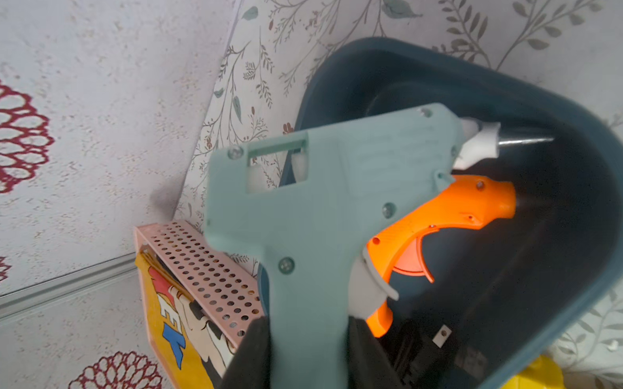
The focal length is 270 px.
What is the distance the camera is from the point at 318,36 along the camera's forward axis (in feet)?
0.777

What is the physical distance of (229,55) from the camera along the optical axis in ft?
1.076

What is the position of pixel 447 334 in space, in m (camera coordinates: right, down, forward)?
(0.099, 0.094, 0.197)

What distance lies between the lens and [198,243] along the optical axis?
1.459 ft

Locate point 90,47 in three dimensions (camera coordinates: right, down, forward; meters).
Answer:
(-0.238, -0.148, 0.277)

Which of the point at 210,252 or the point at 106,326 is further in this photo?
the point at 106,326

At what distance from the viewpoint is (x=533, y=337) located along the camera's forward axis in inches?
4.64

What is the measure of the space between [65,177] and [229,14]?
12.64 inches

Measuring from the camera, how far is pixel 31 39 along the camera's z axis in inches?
9.68

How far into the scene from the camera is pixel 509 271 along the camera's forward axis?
17.1 centimetres

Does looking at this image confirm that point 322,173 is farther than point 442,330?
No

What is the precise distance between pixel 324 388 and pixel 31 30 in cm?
36.9

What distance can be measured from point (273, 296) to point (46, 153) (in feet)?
1.381

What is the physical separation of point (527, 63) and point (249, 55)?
0.262 meters

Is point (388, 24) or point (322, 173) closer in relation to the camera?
point (322, 173)

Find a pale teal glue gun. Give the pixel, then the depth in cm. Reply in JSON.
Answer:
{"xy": [321, 198], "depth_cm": 9.6}

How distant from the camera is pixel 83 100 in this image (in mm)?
313

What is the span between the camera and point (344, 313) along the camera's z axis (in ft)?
0.285
